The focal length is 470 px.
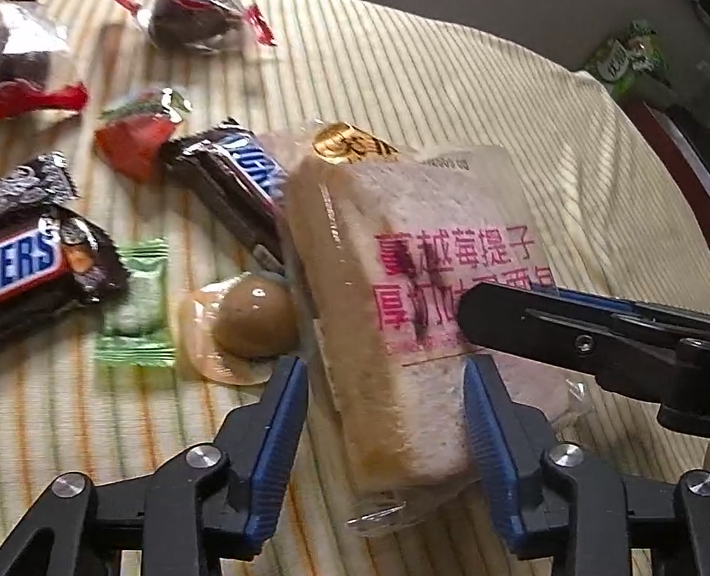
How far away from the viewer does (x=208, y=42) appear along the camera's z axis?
20.0 cm

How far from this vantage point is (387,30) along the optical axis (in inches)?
11.28

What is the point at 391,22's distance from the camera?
0.29 meters

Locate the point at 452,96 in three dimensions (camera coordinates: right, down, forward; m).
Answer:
(0.062, -0.121, 0.275)

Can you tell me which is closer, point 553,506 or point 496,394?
point 553,506

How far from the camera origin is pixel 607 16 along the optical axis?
0.69m

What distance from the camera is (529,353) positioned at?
0.386ft

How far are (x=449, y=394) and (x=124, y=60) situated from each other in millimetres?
198

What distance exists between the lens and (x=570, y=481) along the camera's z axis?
0.230ft

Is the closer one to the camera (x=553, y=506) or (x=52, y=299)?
(x=553, y=506)

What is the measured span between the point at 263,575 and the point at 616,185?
0.35 m

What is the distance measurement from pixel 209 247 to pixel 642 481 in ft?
0.48

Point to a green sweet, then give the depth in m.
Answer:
(136, 305), 0.135 m

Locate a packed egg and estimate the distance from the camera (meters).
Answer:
(246,324), 0.139 meters

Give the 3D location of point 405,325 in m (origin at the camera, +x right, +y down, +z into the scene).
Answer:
(0.013, 0.010, 0.125)

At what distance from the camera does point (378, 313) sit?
12.2 cm

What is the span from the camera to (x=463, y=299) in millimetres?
131

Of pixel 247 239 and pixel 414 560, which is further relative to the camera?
pixel 247 239

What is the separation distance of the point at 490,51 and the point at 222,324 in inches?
12.84
